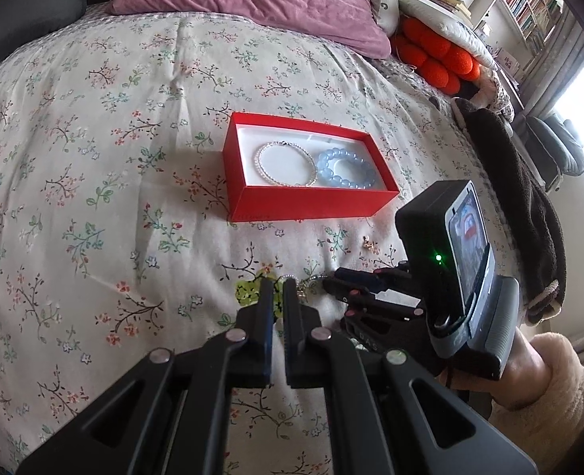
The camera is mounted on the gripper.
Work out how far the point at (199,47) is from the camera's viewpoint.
About 27.3 cm

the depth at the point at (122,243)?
About 16.9 cm

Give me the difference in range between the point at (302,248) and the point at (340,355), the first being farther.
About 16.8 cm

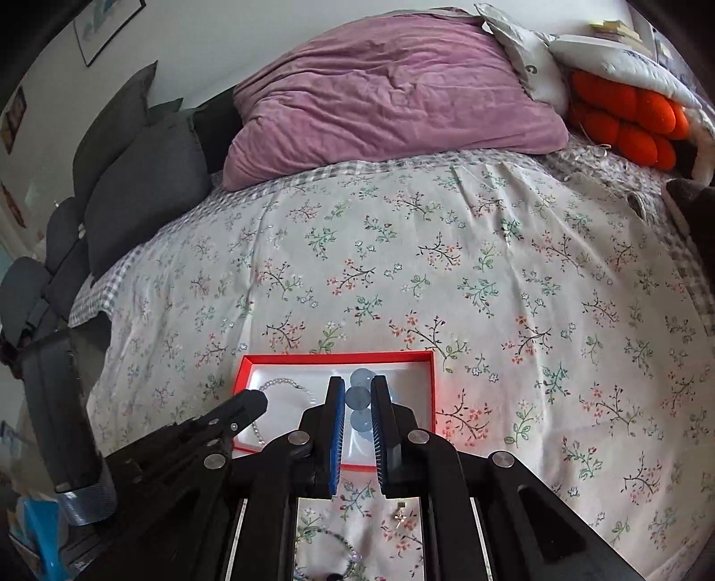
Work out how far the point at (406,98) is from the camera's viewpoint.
About 43.3 cm

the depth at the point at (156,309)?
About 45.3 cm

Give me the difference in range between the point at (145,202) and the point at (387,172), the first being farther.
About 16.6 cm

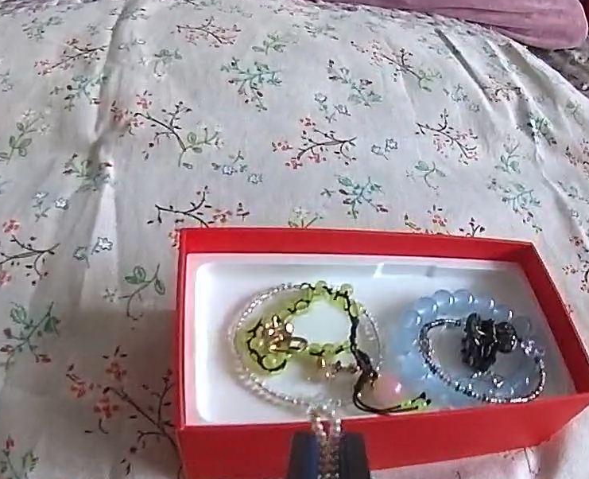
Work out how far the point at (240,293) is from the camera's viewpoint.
About 20.9 cm

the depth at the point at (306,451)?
About 10.2 cm

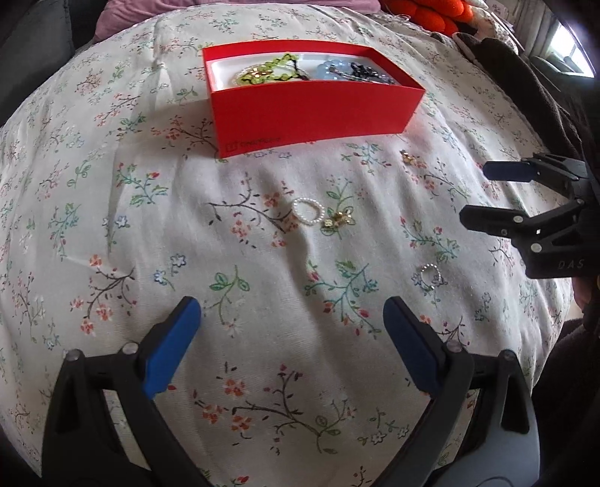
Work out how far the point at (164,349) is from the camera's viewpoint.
About 7.0 cm

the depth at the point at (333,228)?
About 14.3 cm

